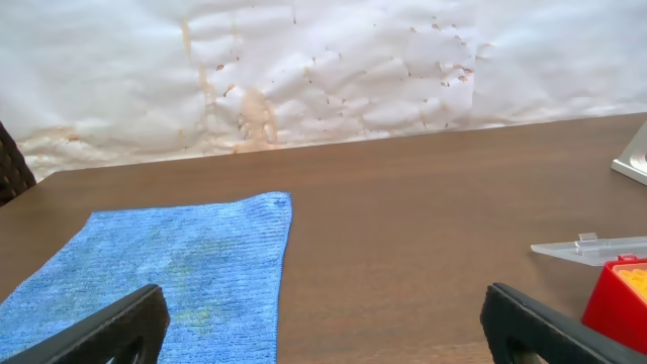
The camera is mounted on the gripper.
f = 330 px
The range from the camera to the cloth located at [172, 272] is 35.2 cm.
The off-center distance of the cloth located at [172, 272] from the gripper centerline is 16.8 cm to the left.
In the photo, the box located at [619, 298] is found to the right of the gripper.
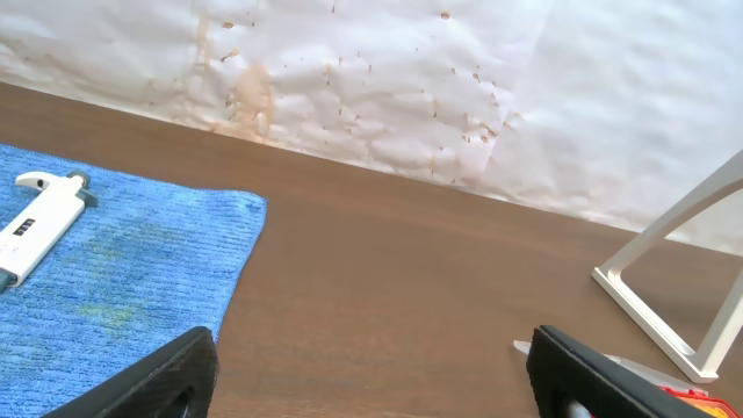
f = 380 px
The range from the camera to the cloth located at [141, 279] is 30.1 cm.
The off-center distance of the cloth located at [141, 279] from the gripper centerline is 19.0 cm to the left.
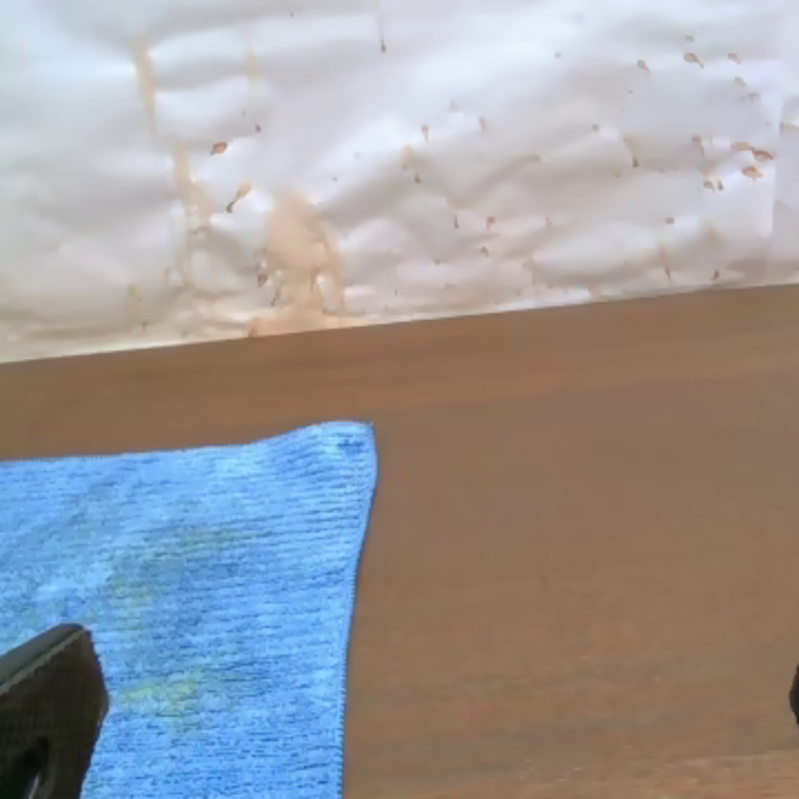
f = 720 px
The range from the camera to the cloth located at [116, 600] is 35.0 cm.
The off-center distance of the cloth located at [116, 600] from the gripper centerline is 16.6 cm to the left.
